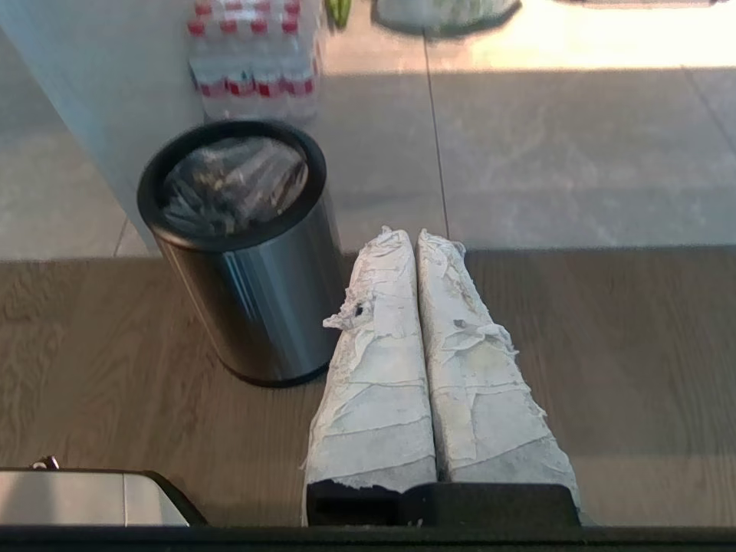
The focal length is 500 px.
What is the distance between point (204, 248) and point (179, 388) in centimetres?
35.5

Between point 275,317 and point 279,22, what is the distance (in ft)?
2.125

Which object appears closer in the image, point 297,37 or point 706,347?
point 706,347

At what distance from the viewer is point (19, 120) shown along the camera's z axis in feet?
3.727

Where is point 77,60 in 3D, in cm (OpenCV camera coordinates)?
(-37.7, -28.0, 63.8)

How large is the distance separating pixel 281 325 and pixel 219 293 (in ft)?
0.320

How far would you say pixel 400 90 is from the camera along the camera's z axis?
3.794 feet

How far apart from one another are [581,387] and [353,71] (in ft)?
2.895

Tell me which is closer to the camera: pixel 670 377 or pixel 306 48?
pixel 670 377

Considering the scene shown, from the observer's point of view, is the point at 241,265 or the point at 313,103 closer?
the point at 241,265

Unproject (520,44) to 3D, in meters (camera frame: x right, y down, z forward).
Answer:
(0.387, -0.591, 1.256)

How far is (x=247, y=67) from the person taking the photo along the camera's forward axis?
39.49 inches

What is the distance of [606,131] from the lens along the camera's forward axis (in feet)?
3.478

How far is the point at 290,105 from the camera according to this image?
1066mm

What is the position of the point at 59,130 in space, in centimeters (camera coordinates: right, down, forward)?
(-69.9, -32.9, 111.4)

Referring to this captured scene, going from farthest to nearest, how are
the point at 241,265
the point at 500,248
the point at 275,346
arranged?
the point at 500,248 → the point at 275,346 → the point at 241,265

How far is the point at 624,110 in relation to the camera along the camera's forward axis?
1.099 meters

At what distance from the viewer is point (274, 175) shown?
588 millimetres

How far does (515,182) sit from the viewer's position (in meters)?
0.981

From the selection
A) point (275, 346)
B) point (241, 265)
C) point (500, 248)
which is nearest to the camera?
point (241, 265)

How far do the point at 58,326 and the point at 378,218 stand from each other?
581 mm

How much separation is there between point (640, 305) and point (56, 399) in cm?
94.1

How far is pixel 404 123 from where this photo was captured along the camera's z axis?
1.088 metres
